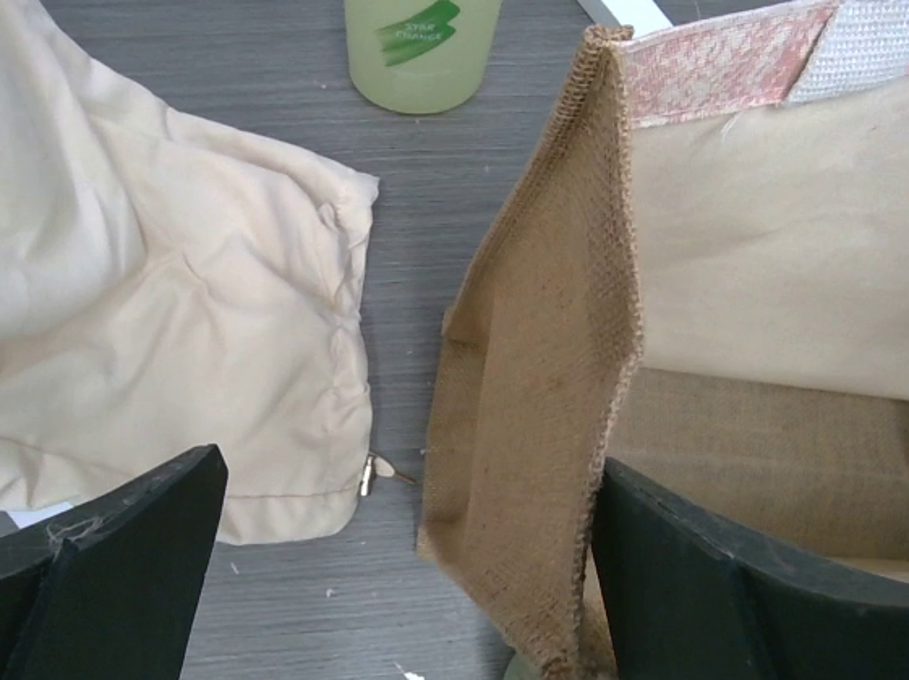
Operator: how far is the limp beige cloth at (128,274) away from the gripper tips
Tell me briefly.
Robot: Around 23.3 cm to the limp beige cloth at (128,274).
